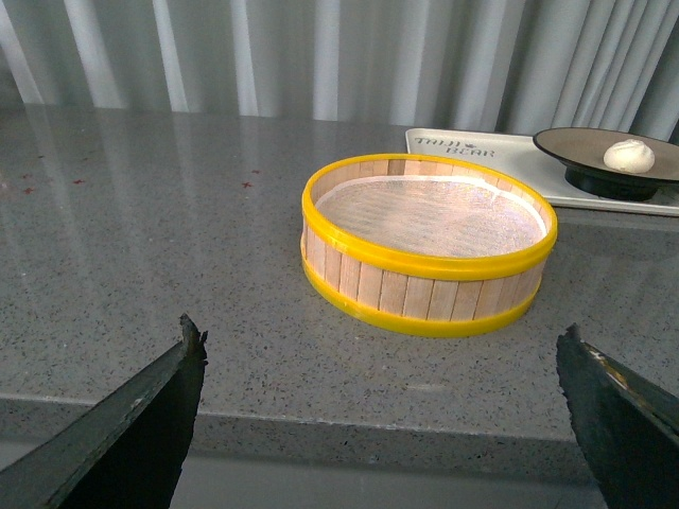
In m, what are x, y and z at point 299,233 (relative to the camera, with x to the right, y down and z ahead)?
(-0.040, -0.028, 0.437)

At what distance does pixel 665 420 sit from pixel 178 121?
835mm

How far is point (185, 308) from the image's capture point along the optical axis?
0.330m

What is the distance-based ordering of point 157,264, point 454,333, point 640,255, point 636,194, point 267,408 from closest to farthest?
point 267,408
point 454,333
point 157,264
point 640,255
point 636,194

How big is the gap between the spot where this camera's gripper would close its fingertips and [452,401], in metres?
0.188

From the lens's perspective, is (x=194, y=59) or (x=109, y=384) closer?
(x=109, y=384)

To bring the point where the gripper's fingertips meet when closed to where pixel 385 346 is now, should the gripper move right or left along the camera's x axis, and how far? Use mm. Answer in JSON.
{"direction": "right", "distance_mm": 25}

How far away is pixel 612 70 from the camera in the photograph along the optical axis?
732 mm

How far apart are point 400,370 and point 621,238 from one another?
344 mm

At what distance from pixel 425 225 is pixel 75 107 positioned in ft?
2.569

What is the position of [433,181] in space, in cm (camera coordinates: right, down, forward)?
(10.4, -8.7, 46.4)

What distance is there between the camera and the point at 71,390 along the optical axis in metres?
0.260

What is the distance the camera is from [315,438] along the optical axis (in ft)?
0.835

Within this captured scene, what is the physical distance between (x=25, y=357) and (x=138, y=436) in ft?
0.906

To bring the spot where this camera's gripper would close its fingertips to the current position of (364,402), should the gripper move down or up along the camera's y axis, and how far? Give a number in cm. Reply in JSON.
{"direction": "down", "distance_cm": 6.6}

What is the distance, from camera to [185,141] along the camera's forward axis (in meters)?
0.682

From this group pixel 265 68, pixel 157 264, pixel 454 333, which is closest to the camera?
pixel 454 333

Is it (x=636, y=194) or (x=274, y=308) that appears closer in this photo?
(x=274, y=308)

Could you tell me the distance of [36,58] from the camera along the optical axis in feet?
2.553

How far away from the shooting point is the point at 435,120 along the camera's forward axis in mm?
820

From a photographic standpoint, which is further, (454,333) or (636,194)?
(636,194)

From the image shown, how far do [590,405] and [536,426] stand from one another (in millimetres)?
191

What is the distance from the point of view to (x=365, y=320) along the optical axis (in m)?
0.323

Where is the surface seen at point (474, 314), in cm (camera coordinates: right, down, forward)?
(9.9, 3.9, 30.7)

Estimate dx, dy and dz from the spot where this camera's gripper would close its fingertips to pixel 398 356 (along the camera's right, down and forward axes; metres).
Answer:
(0.033, 0.045, 0.194)

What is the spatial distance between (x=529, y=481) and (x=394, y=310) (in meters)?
0.137

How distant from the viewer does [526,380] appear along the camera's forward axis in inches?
11.16
